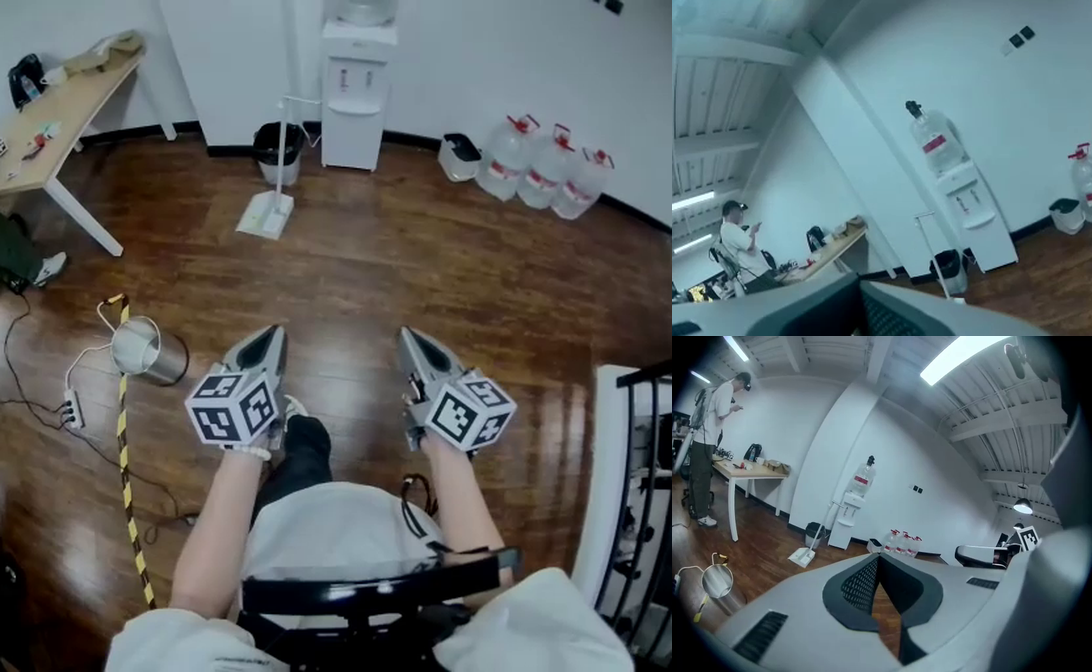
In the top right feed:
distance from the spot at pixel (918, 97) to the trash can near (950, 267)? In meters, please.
1.380m
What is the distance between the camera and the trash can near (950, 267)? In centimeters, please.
117.3cm
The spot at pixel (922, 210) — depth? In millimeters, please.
1465mm
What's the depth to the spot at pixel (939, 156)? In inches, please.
52.0in
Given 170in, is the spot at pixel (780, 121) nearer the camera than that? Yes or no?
yes
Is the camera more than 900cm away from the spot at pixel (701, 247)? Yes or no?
no
